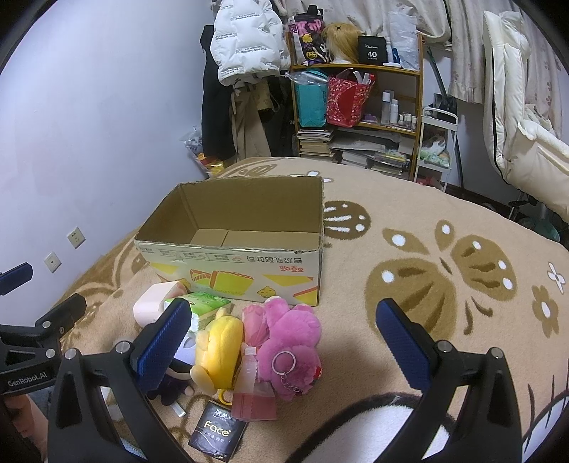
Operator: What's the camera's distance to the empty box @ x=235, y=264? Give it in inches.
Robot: around 9.2 inches
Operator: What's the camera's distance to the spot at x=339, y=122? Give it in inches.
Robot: around 38.1 inches
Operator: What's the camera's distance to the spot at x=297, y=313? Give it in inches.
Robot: around 8.9 inches
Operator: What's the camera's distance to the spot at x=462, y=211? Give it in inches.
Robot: around 15.1 inches
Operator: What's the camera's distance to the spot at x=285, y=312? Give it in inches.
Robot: around 9.1 inches
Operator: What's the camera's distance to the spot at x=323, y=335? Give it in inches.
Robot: around 9.6 inches
